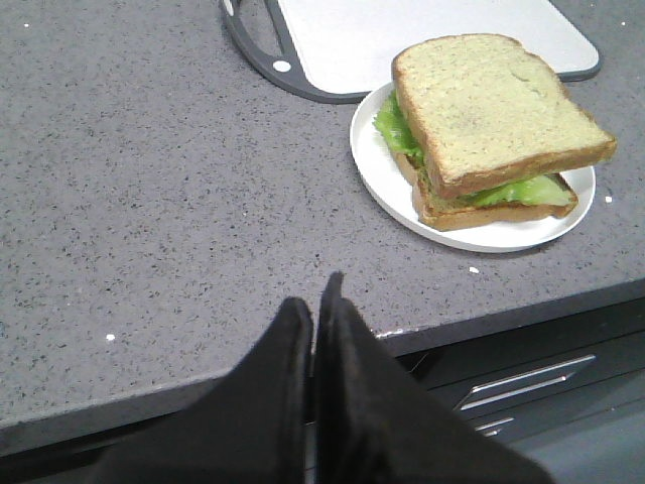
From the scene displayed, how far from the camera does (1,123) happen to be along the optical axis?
0.370 metres

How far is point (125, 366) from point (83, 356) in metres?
0.024

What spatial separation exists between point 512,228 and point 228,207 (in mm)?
199

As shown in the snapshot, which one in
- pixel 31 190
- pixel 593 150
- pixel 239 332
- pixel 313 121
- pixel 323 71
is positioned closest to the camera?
pixel 239 332

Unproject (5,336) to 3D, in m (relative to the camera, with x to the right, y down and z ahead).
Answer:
(-0.174, 0.064, 0.273)

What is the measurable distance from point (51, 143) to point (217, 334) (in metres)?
0.198

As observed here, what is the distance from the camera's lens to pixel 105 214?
328mm

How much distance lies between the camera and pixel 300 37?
1.534 ft

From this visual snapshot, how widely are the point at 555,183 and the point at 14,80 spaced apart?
1.365 ft

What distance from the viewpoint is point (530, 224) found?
0.350 metres

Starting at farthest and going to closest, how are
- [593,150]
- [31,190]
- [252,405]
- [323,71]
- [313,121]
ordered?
[323,71] > [313,121] > [31,190] > [593,150] > [252,405]

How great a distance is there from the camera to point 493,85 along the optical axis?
0.347 metres

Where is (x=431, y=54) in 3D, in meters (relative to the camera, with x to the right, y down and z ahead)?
(0.082, -0.124, 0.374)

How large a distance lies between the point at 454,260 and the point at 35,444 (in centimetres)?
26.5

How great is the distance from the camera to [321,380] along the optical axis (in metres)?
0.106

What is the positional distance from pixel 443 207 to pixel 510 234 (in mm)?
54

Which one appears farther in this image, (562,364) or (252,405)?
(562,364)

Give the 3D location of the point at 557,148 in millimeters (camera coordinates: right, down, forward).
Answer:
(145, -44, 309)

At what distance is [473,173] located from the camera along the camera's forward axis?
0.988 ft

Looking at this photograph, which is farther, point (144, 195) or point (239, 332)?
point (144, 195)

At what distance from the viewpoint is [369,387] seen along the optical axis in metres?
0.078

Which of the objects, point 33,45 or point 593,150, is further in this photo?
point 33,45

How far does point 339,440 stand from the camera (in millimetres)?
81
